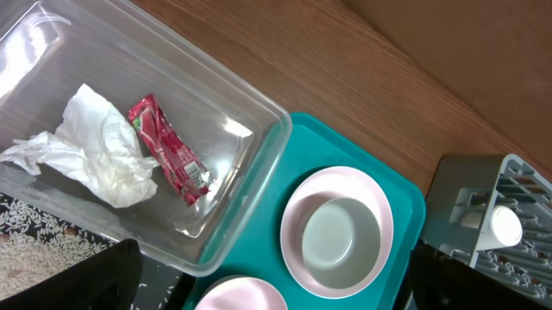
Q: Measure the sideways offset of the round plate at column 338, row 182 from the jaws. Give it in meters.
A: Right 0.090 m
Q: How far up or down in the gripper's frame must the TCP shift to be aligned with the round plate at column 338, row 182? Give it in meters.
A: Down 0.145 m
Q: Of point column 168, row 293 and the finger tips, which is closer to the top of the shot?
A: The finger tips
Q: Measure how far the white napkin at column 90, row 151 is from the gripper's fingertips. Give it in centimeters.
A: Roughly 27.2 cm
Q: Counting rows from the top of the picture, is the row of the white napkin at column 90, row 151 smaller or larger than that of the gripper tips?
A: Smaller
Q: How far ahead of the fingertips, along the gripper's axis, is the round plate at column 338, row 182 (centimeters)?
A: Roughly 28.6 cm
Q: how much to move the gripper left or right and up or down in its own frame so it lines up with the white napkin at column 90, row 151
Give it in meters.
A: Left 0.191 m, down 0.049 m
